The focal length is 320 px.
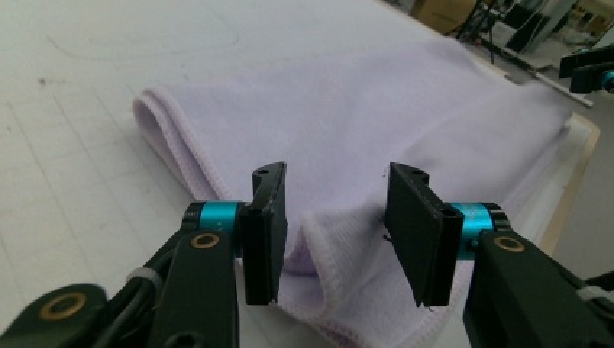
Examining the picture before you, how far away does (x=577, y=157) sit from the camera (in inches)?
12.56

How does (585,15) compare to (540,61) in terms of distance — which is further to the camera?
(585,15)

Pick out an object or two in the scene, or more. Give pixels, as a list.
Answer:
- towel (348, 123)

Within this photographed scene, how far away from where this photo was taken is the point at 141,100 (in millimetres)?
165

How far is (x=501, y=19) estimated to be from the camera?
9.743ft

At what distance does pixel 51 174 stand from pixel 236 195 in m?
0.086

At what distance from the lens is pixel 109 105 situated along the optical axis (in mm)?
185

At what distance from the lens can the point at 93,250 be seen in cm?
12.6

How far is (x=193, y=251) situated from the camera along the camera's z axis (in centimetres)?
6.6

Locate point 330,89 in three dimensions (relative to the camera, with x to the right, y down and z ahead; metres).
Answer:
(0.019, -0.070, 0.258)

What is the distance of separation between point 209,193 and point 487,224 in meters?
0.114

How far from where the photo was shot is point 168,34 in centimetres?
26.2

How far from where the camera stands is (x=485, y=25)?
284.0 cm

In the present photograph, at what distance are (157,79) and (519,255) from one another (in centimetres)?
22.6

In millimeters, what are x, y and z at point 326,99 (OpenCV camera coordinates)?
(15, -59, 247)

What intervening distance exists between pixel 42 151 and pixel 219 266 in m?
0.146

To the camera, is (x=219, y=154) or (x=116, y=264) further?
(x=219, y=154)

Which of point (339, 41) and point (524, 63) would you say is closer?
point (339, 41)
